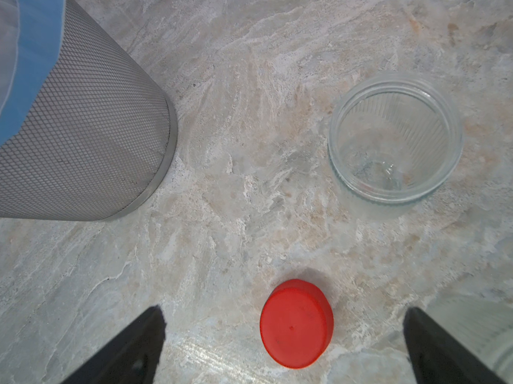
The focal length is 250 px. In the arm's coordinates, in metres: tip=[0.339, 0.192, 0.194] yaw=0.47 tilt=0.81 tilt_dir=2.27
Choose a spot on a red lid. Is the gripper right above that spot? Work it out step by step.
Red lid: pixel (296, 315)
Spot straight below the gripper: (327, 286)
Gap right in the picture ≈ -0.027 m
Gap up in the picture ≈ -0.024 m
Picture right, in the arm's axes = (cos(yaw), sin(yaw)) = (cos(0.47), sin(0.47)) = (0.892, 0.453)
Picture up, in the arm's axes = (-sin(yaw), cos(yaw)) = (-0.453, 0.892)
Move = gap right * picture right + gap up * picture up = -0.027 * (0.892, 0.453) + (-0.024) * (-0.453, 0.892) = (-0.013, -0.034) m
New position = tip + move = (0.339, 0.192) + (-0.013, -0.034) = (0.326, 0.158) m
Distance to move = sqrt((-0.013)^2 + (-0.034)^2) = 0.036 m
Lined up (within 0.02 m)? 0.036 >= 0.02, so no
